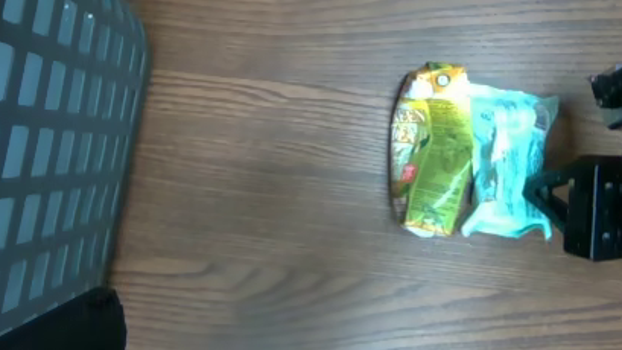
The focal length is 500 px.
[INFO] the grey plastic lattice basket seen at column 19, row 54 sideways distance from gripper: left by 6.6 in
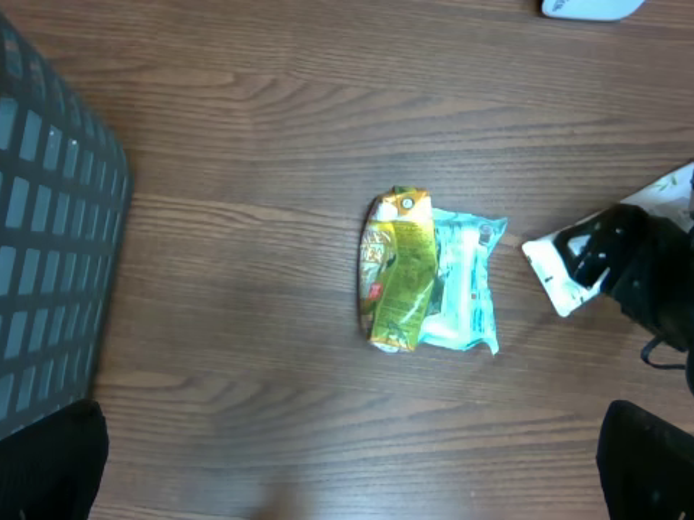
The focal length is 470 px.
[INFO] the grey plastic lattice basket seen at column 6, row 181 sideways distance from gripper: left by 6.6 in
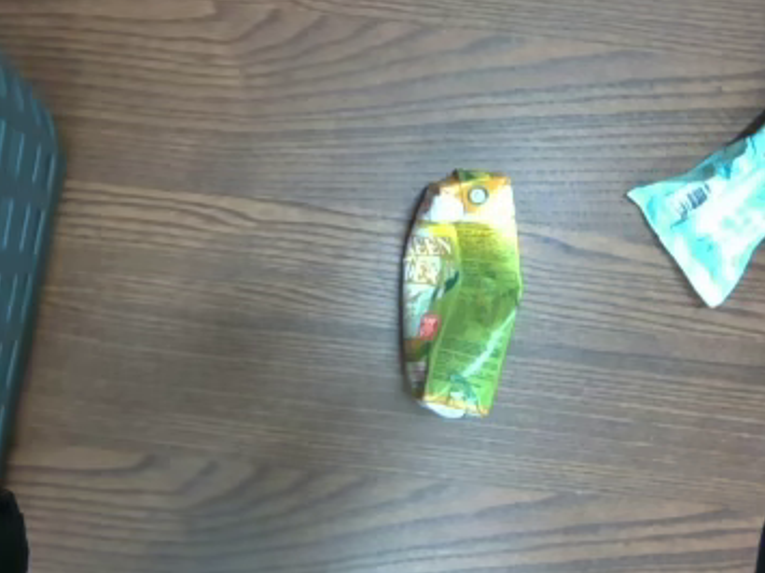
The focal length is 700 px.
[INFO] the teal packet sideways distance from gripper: right by 8.0 in
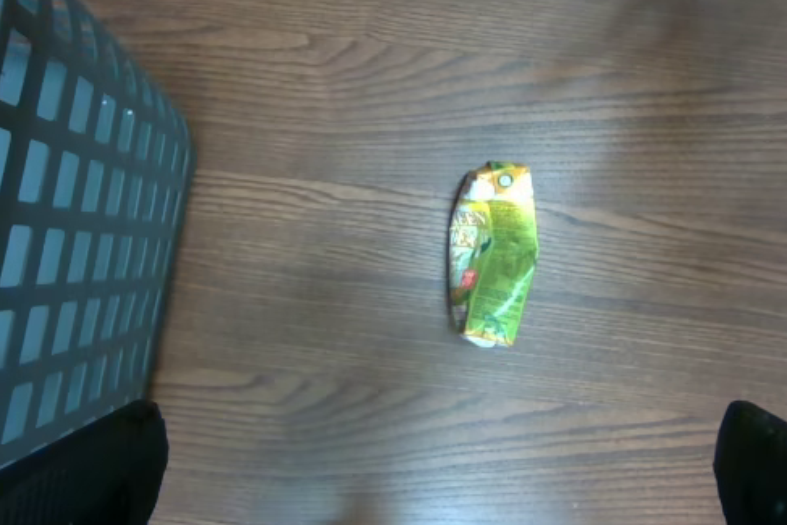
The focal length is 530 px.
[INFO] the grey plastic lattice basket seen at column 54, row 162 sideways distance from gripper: left by 6.6 in
